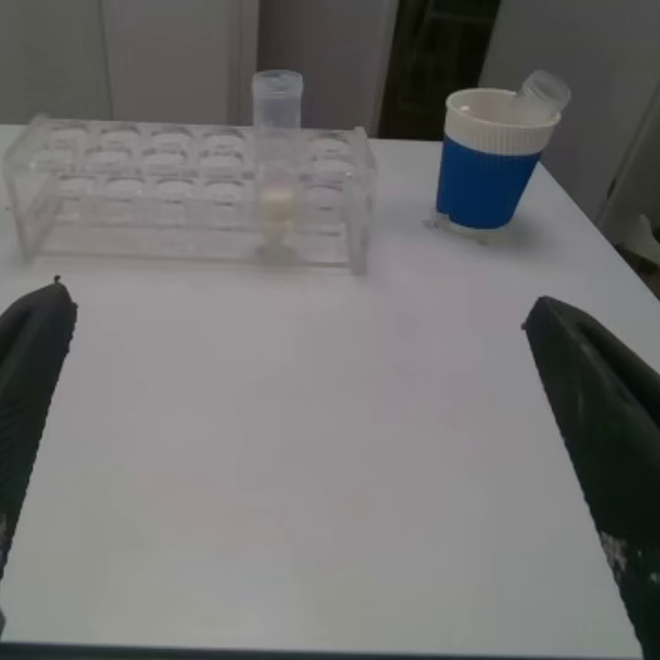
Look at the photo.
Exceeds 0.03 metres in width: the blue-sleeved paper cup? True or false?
true
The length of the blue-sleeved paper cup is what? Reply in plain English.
In real life, the blue-sleeved paper cup is about 0.104 metres long.
